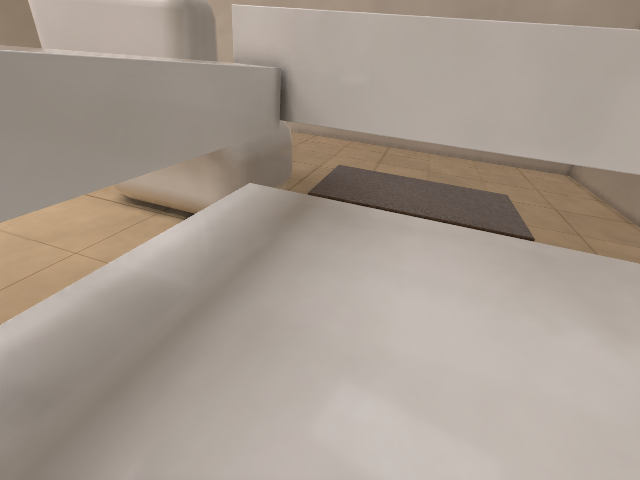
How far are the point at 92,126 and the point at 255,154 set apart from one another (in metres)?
0.737

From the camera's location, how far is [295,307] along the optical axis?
0.428 metres

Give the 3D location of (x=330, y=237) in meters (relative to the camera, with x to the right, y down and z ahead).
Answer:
(0.021, -0.005, 0.613)

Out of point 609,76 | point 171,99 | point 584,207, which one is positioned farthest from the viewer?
point 584,207

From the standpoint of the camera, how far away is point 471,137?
1.904ft

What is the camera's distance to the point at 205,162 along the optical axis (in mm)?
965

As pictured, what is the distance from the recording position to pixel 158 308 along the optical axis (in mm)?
402

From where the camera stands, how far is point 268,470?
0.836 feet

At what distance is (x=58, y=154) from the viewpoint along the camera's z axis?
10.78 inches

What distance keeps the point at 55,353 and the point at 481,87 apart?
2.338 ft

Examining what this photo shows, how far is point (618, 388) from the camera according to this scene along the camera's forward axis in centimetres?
35.9

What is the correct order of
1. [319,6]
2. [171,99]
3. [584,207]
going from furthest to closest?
[319,6], [584,207], [171,99]

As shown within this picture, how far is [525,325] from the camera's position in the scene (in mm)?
439

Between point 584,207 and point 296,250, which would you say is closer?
point 296,250

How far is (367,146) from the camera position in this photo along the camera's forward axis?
252.4 cm

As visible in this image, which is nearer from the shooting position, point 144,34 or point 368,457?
point 368,457

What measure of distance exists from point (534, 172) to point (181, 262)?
2572 mm

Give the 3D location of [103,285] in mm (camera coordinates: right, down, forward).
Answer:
(-299, 63, 431)

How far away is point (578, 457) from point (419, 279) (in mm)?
275

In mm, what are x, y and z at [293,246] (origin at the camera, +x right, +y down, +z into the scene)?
(-48, 12, 570)

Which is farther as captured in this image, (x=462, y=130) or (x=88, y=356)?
(x=462, y=130)

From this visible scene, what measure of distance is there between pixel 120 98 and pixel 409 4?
2467mm

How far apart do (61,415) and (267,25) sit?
67.0 centimetres
